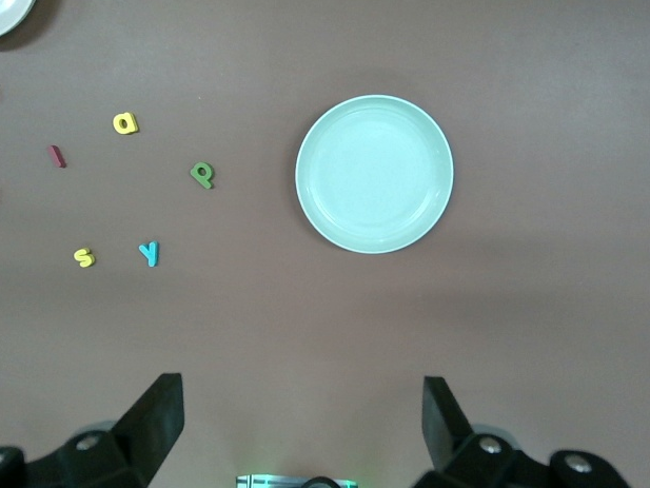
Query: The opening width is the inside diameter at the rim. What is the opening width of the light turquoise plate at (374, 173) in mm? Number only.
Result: 187
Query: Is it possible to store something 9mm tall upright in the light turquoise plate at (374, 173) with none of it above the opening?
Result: Yes.
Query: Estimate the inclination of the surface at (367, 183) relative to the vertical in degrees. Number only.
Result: 89
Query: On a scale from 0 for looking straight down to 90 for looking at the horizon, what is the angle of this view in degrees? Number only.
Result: 15
